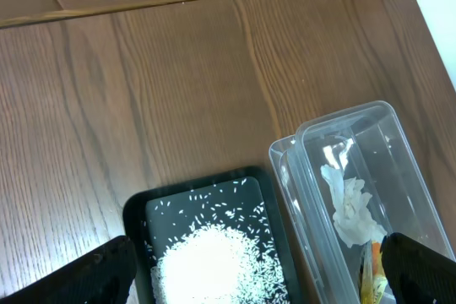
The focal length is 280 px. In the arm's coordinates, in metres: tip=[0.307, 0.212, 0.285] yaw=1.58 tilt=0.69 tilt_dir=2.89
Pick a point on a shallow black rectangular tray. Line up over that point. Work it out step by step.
Shallow black rectangular tray: at (135, 205)
Spot straight below the gripper: (212, 219)
Offset right in the picture ≈ -0.101 m
Offset up in the picture ≈ 0.018 m
Picture right, in the arm's axes = (cos(yaw), sin(yaw)) = (cos(1.58), sin(1.58)) = (-0.009, 1.000)
Picture up, in the arm's axes = (-sin(yaw), cos(yaw)) = (-1.000, -0.009)
Move = offset right × picture right + offset up × picture up = -0.101 × (-0.009, 1.000) + 0.018 × (-1.000, -0.009) = (-0.017, -0.101) m
Goal = tip + move = (0.307, 0.212) + (-0.017, -0.101) = (0.290, 0.111) m
Length of the move = √((-0.017)² + (-0.101)²) = 0.102 m
Already lined up (within 0.02 m)? 0.102 ≥ 0.02, so no
